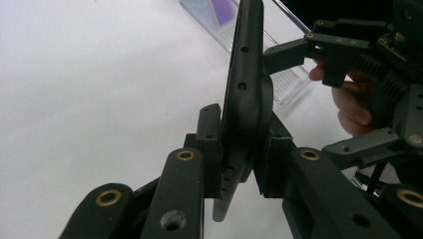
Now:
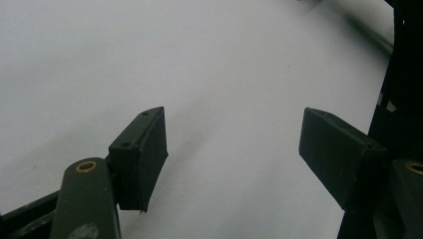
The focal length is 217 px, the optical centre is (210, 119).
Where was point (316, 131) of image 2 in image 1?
on the gripper
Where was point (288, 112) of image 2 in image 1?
[249, 226]
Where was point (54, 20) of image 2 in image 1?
[66, 150]
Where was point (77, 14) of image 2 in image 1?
[85, 143]
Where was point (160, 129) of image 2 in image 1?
on the gripper
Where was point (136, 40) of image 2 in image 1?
[128, 163]
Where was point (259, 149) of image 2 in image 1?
out of view
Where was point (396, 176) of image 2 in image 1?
on the gripper
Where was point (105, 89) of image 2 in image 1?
hidden
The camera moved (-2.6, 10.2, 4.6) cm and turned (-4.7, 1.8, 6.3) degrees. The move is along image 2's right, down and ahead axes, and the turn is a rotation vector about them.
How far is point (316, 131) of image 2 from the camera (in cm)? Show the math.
In image 1: it moves with the camera, so can't triangulate
Estimated depth ≈ 9.5 cm
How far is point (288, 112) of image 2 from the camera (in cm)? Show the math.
In image 1: (249, 226)
Lens distortion: small
With the camera's turn undone = (249, 226) rotated by (4.7, -1.8, -6.3) degrees = (251, 200)
Shift in y = 200 − 112 = 88 px
Pixels from centre = 200 − 119 = 81 px
Depth = (focal length × move down − pixels from centre × move ahead) / shift = (217 × 10.2 − 81 × 4.6) / 88 = (2213.4 − 372.6) / 88 = 1840.8 / 88 = 20.9 cm
